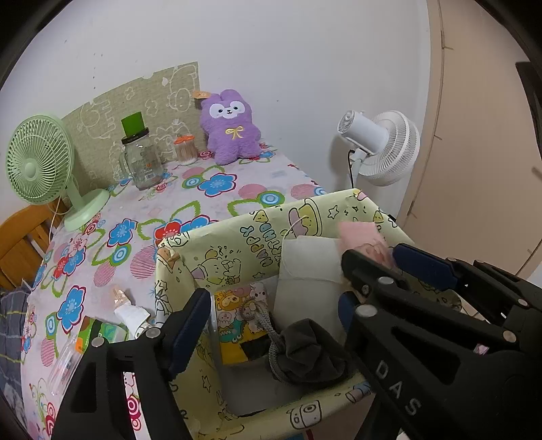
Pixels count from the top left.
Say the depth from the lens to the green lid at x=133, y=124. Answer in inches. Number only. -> 13.2
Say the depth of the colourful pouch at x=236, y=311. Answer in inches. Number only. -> 7.0
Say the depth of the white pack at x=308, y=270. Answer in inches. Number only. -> 6.3
